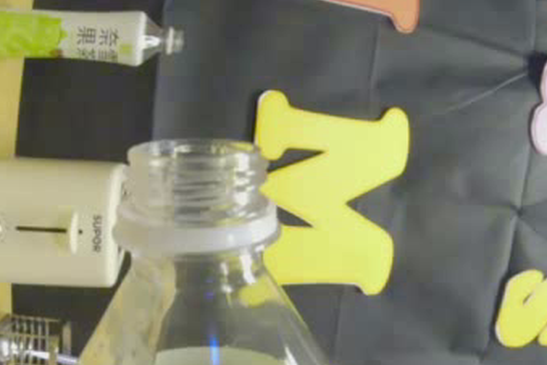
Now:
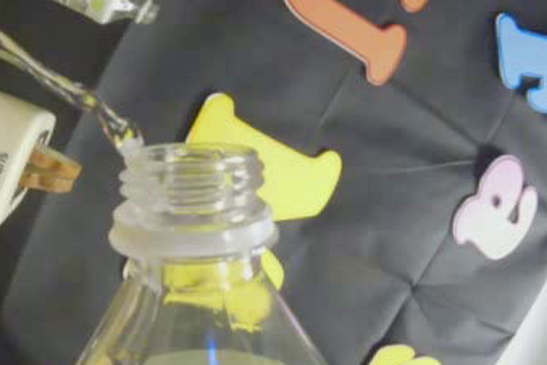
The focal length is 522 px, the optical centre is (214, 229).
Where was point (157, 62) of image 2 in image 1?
[198, 82]
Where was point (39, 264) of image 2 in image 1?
hidden
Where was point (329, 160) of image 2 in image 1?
[394, 118]
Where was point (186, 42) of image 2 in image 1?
[216, 55]
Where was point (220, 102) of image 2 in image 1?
[272, 99]
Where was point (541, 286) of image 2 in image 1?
out of view
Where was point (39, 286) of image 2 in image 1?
hidden
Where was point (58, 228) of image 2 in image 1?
hidden
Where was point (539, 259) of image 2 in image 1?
out of view
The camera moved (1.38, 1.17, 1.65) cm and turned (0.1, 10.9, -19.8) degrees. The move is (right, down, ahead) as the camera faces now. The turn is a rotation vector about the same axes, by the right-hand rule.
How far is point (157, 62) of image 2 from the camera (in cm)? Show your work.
In image 1: (198, 82)
Lens distortion: too large to triangulate
Depth by eye ≈ 71.2 cm
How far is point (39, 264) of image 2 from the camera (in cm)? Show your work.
In image 1: hidden, so can't triangulate
Depth by eye ≈ 76.6 cm
